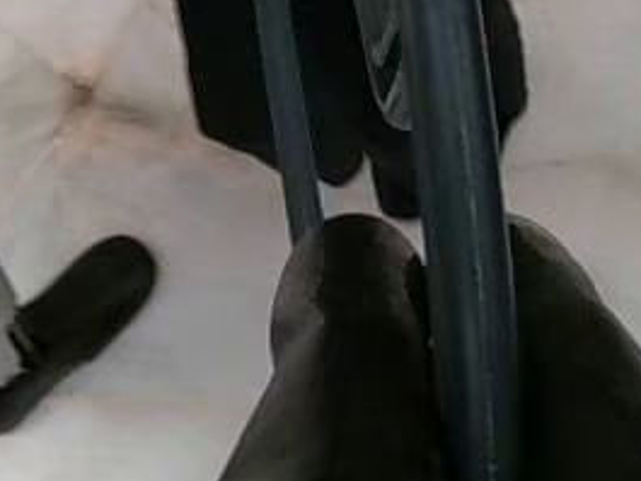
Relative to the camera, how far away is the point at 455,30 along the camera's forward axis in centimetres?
6.4

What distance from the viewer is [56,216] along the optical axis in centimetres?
77.3

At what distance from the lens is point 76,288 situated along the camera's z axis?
0.731 m

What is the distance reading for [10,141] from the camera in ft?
2.616

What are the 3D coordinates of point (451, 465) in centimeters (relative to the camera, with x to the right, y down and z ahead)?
(0.8, 1.4, 6.2)

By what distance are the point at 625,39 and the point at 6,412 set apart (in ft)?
1.804

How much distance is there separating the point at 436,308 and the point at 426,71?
1.6 cm

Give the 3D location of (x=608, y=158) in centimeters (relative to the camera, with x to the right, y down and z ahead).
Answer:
(21.7, -6.3, 73.2)

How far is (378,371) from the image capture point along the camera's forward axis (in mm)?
66

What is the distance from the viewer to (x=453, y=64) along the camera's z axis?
0.064m

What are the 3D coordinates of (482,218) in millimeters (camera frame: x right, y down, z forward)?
(11, -2, 65)

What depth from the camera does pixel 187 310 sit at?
0.737 metres

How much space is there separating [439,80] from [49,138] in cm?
76.8

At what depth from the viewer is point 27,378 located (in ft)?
2.307

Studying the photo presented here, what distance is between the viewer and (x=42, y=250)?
76.7 centimetres

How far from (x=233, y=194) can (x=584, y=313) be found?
691mm
